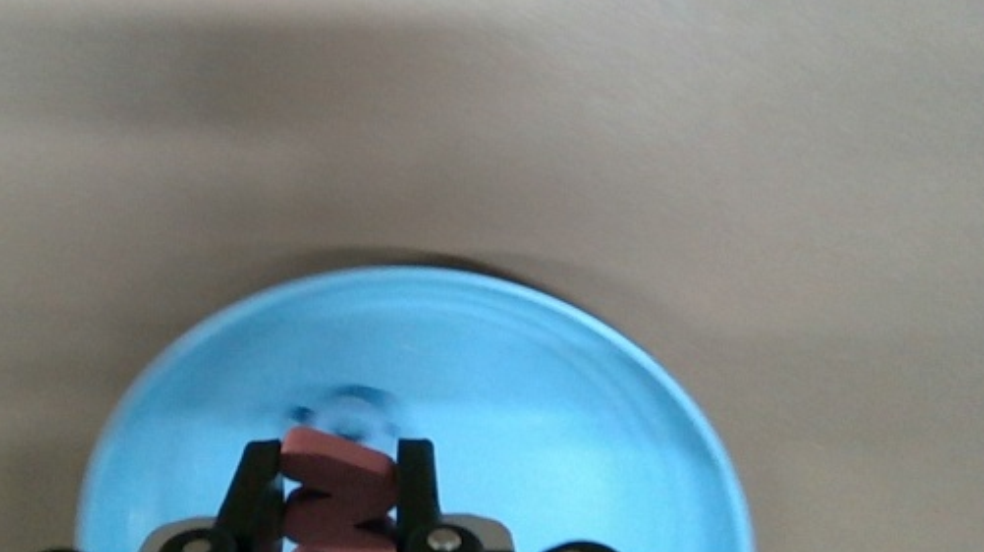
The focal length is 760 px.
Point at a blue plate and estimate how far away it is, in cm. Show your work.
Location: (566, 439)
Endpoints: (120, 405), (728, 462)
Span in the image = √((728 - 120)² + (462 - 405)²) = 611 px
True span ≈ 17.0 cm
Depth = focal length · true span / span in the image = 760 · 17.0 / 611 = 21.1 cm
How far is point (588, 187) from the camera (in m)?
0.218
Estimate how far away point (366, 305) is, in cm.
21.8
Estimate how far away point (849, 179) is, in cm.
21.3
